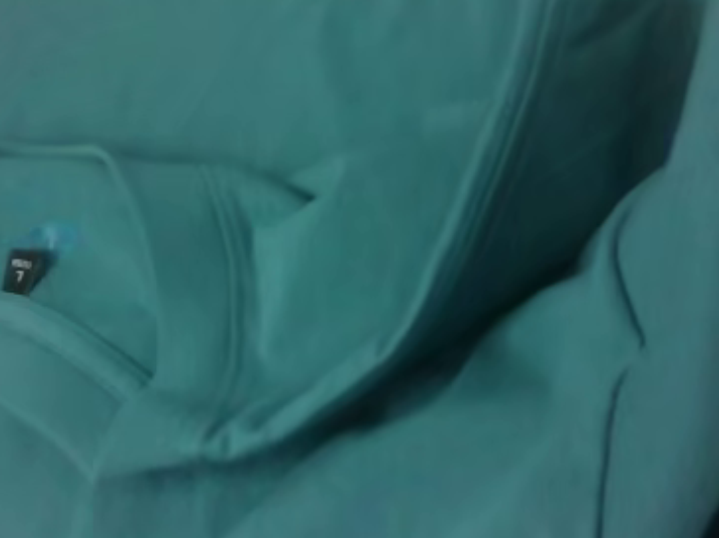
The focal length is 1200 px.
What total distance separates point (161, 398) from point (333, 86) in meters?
0.10

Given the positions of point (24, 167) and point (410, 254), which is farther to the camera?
point (24, 167)

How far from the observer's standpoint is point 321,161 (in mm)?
324

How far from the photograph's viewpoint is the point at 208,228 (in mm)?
329

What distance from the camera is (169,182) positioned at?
350mm

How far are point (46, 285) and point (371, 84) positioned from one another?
11.7cm

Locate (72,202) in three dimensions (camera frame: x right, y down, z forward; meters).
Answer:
(-0.091, -0.021, 0.374)

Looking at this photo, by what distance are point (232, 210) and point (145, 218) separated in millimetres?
32

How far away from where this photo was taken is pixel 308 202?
0.31m

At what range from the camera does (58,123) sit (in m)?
0.40

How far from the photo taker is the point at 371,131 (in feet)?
1.05

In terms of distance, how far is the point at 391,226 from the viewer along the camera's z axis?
11.56 inches

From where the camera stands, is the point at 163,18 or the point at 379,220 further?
the point at 163,18

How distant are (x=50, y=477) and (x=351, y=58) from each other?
0.14 m

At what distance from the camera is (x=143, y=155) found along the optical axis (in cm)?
36.8

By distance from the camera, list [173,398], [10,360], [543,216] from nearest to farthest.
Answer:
[543,216] < [173,398] < [10,360]

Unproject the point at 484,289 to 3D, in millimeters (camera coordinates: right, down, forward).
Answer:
(27, 4, 259)

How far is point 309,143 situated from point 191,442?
3.57 inches

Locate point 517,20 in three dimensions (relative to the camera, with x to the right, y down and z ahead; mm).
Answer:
(41, -65, 315)

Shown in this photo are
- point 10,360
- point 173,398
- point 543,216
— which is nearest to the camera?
point 543,216

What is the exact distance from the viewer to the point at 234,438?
0.29 meters

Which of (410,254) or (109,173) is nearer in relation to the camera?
(410,254)

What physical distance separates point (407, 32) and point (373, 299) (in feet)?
0.28
